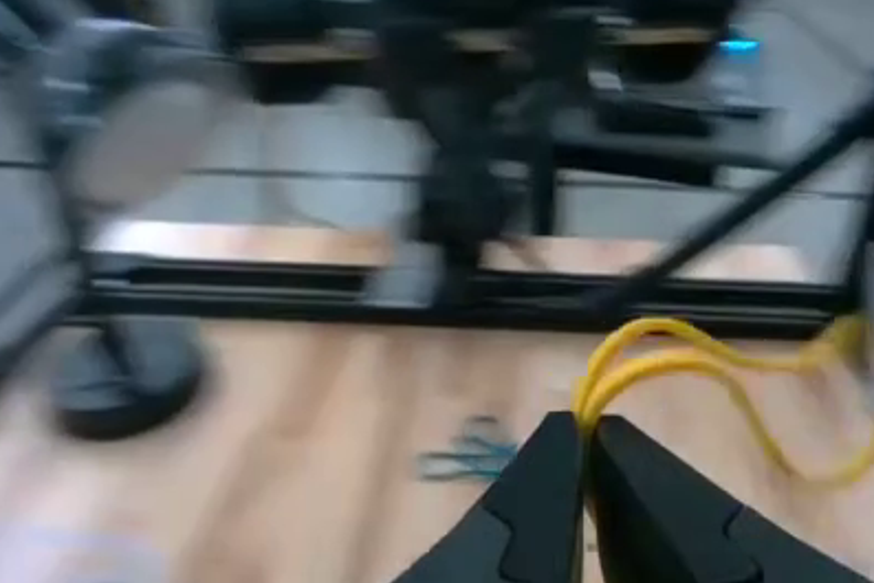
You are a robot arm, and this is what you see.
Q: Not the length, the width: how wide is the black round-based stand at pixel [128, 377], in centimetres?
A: 11.2 centimetres
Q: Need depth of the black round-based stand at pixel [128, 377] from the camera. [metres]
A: 0.557 metres
